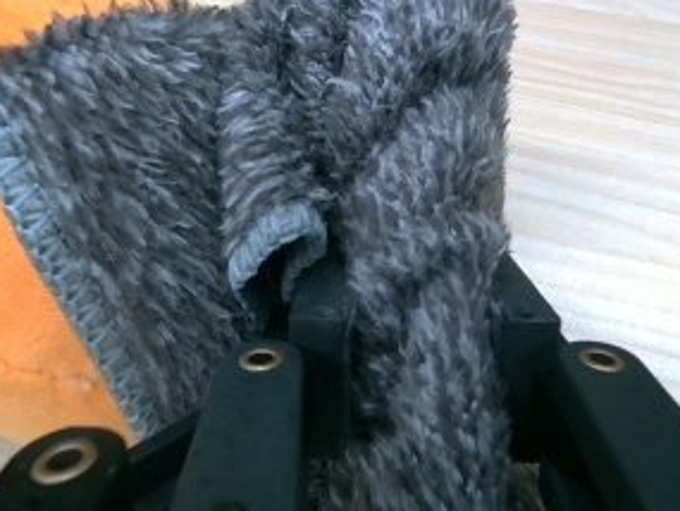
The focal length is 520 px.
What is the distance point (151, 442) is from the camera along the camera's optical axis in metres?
0.07

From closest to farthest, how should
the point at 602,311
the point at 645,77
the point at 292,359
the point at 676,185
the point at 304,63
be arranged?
the point at 292,359, the point at 304,63, the point at 602,311, the point at 676,185, the point at 645,77

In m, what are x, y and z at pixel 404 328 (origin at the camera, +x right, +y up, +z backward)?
(0.010, -0.011, -0.078)

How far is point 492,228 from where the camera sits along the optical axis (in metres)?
0.08

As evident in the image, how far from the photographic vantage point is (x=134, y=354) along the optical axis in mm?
94

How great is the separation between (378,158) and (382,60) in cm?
1.6

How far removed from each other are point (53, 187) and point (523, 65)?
0.701 ft

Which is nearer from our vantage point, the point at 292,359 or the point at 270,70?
the point at 292,359

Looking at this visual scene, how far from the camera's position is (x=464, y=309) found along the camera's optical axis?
0.08m

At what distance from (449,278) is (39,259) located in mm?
68

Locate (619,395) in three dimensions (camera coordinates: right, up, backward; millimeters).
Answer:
(34, -17, -63)

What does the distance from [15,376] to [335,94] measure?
8.8 centimetres

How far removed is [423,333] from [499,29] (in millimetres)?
55

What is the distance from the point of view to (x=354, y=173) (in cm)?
8.6

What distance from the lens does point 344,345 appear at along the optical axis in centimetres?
7.5

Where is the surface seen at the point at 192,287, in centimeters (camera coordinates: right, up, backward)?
(-2.6, -0.6, -9.4)

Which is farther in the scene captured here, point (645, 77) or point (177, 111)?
point (645, 77)

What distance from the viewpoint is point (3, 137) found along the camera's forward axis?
8.6cm

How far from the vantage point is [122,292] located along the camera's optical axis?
0.09m

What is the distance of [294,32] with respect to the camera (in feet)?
0.30

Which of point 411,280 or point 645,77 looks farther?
point 645,77

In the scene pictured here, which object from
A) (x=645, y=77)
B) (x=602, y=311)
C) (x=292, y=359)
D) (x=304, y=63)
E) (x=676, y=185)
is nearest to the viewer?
(x=292, y=359)

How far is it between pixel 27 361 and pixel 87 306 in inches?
1.04
